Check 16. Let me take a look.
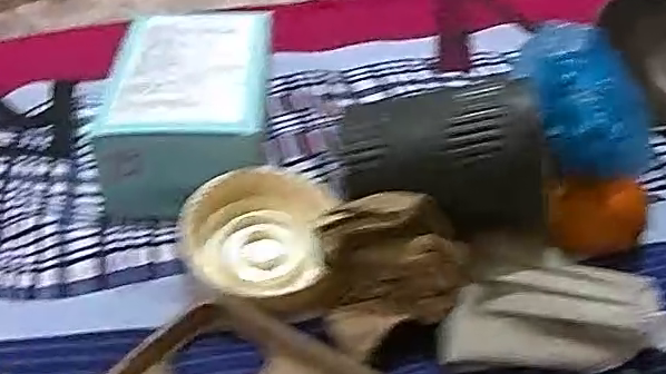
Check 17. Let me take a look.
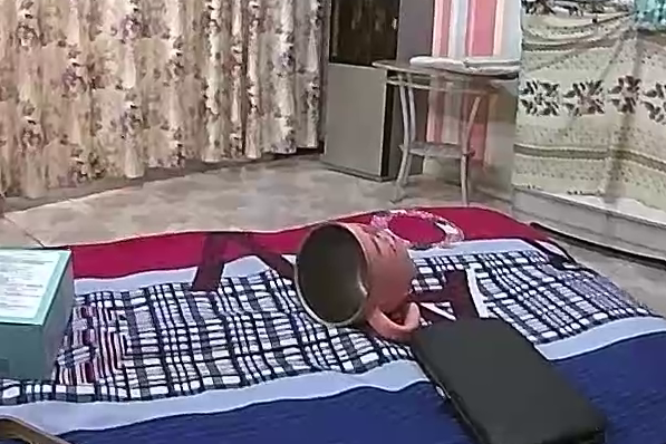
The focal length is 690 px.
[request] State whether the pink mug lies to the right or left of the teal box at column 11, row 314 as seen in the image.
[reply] right
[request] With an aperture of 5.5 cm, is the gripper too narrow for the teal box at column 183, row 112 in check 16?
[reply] yes
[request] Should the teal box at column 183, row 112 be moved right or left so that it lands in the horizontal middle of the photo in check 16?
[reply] right
